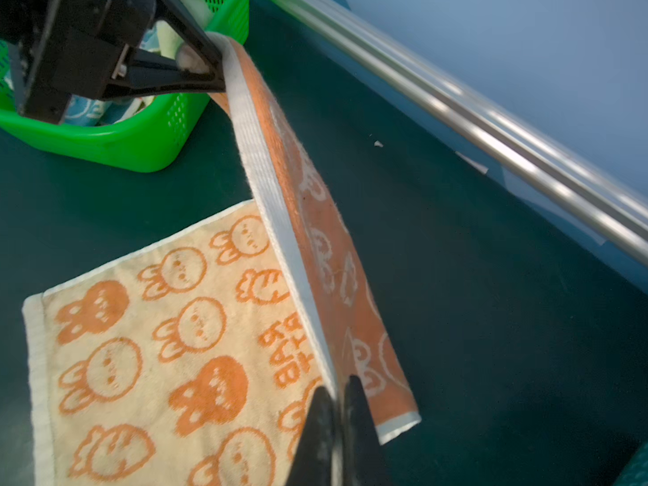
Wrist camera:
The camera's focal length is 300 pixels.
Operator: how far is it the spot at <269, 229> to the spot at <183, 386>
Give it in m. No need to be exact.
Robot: Roughly 0.23 metres
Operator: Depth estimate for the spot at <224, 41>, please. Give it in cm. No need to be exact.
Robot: Roughly 17 centimetres
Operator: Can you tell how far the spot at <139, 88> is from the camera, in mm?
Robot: Roughly 153 millimetres
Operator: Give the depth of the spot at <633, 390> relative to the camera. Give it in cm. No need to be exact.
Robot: Roughly 27 centimetres
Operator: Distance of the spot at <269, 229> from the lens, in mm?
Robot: Roughly 93 millimetres
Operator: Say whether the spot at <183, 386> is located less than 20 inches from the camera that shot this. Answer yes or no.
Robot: Yes
